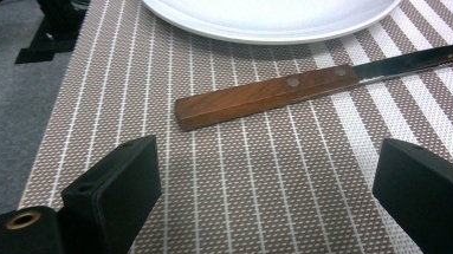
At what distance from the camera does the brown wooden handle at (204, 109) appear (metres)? 0.128
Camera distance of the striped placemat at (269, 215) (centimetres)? 10.8
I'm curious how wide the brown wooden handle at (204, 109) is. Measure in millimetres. 15
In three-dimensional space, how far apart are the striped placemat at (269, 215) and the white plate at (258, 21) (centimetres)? 13.3
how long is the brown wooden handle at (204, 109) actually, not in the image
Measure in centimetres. 10.0
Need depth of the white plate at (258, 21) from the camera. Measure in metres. 0.176
